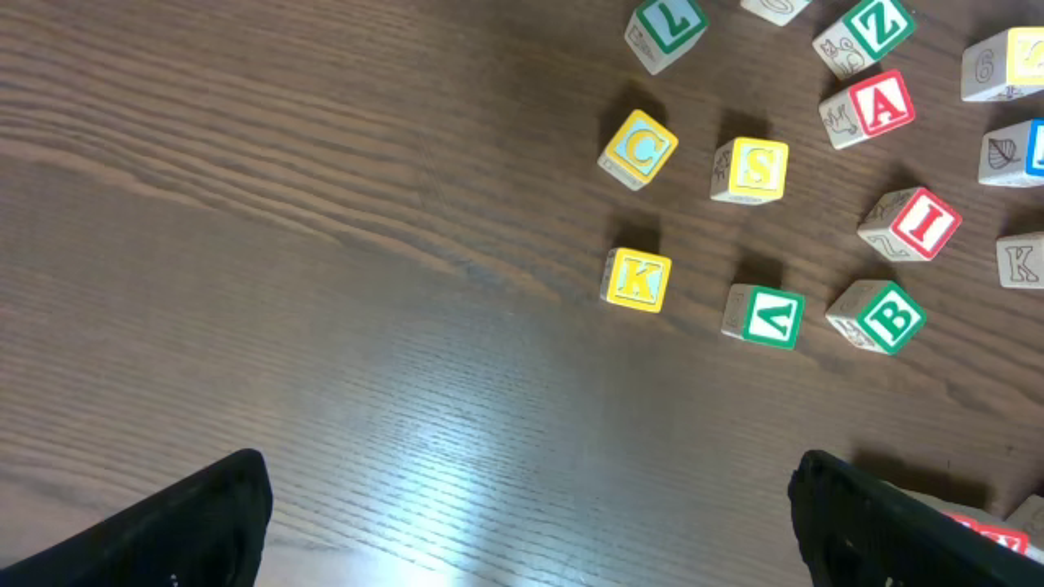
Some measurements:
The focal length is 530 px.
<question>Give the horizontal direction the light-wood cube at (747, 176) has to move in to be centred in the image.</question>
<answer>Left.</answer>
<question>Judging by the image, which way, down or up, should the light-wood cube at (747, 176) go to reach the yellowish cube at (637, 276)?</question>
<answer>Down.</answer>
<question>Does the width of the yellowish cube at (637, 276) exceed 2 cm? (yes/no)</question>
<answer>Yes.</answer>
